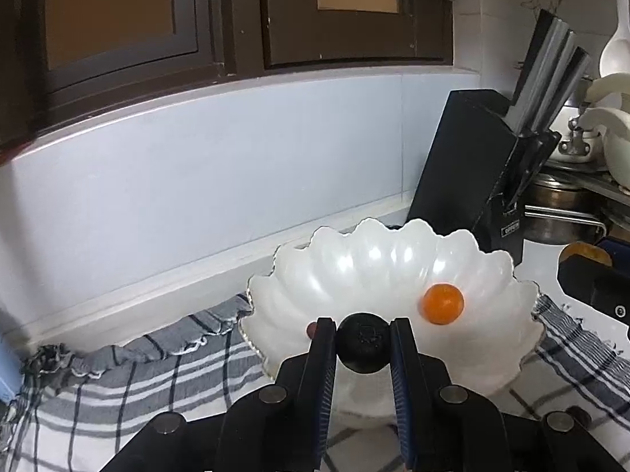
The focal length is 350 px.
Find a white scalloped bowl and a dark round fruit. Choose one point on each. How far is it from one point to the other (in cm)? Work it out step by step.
White scalloped bowl: pixel (377, 269), depth ~ 43.0 cm
Dark round fruit: pixel (364, 336), depth ~ 11.7 cm
Gap across the image ~ 1.8 cm
Depth gap = 43.0 - 11.7 = 31.3 cm
Distance = sqrt(gap across the image**2 + depth gap**2) = sqrt(1.8**2 + 31.3**2) = 31.4 cm
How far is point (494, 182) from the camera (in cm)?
36.8
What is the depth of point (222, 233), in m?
0.400
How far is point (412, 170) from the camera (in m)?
0.542
